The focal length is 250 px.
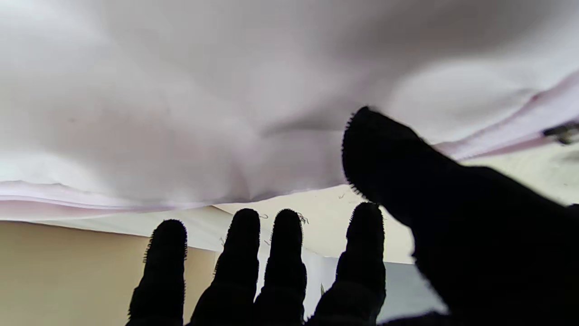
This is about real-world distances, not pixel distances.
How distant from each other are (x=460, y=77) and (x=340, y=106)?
0.063 metres

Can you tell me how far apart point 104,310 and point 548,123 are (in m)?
0.429

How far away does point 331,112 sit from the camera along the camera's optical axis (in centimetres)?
16.3

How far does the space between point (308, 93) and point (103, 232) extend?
300mm

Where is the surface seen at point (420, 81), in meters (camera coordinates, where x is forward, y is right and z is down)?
(0.131, 0.076, -0.043)

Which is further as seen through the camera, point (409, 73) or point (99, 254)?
point (99, 254)

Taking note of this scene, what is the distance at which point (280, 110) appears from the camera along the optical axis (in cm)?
16.8

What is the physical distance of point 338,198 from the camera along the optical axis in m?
0.315

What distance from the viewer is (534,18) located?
9.6 centimetres

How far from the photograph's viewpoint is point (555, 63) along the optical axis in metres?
0.112

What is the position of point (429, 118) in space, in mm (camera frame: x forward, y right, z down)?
(154, 94, -27)

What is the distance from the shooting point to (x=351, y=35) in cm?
11.2

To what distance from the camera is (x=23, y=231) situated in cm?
23.6

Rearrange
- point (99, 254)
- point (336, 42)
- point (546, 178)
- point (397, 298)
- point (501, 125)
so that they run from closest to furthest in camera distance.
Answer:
point (336, 42) < point (501, 125) < point (546, 178) < point (99, 254) < point (397, 298)

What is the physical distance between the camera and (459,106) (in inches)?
5.66

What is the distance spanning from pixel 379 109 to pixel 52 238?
0.334m

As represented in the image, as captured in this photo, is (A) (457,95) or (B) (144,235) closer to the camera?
(A) (457,95)

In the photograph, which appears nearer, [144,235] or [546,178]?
[546,178]

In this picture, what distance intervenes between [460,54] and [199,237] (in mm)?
407

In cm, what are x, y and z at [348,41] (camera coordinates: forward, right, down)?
(11.5, 3.3, -5.6)

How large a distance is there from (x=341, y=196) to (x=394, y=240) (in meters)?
0.257

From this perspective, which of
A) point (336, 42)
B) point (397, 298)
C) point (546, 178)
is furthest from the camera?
point (397, 298)

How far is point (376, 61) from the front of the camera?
4.84 inches
